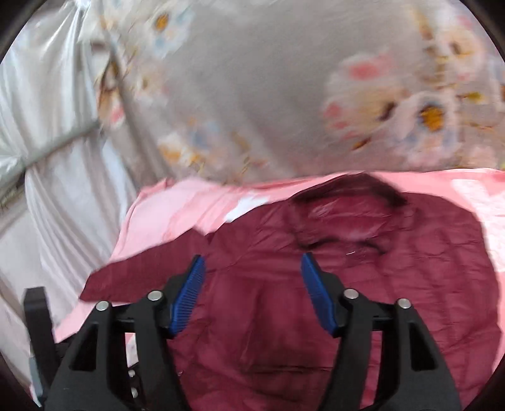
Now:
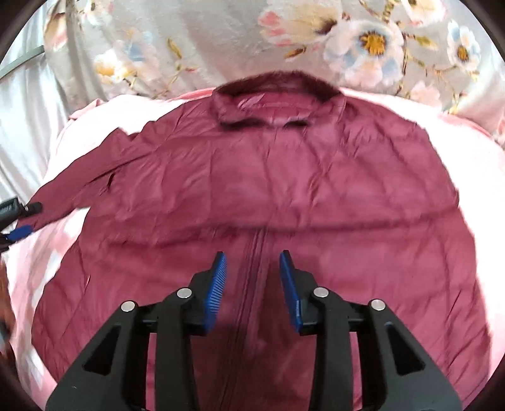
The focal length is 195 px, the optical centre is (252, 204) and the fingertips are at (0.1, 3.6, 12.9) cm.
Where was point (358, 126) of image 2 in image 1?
[426, 236]
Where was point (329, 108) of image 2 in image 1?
[399, 220]
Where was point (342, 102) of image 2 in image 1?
[411, 212]
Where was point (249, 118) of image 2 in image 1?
[325, 235]
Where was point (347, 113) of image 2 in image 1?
[415, 220]
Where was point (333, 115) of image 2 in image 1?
[404, 230]
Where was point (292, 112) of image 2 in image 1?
[364, 223]
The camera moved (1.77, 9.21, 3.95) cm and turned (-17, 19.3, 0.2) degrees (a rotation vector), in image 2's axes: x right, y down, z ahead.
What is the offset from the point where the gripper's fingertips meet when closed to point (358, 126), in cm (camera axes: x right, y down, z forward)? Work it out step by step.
In image 1: (426, 236)
Lens distortion: too large to triangulate
Depth ~ 23.1 cm
Right of the camera ~ 15.1 cm
Down from the camera ~ -11.1 cm
Offset = (right, down, depth) - fingertips = (15.1, -11.1, 23.1) - (0.1, 3.6, 12.9) = (15.0, -14.7, 10.2) cm
Between the fingers? no
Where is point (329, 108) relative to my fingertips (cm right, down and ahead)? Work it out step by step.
In image 1: (399, 220)
Lens distortion: too large to triangulate
Depth ~ 25.6 cm
Right of the camera ~ 11.8 cm
Down from the camera ~ -14.8 cm
Offset = (right, down, depth) - fingertips = (11.8, -14.8, 25.6) - (0.1, 3.6, 12.9) = (11.7, -18.4, 12.7) cm
Between the fingers? no
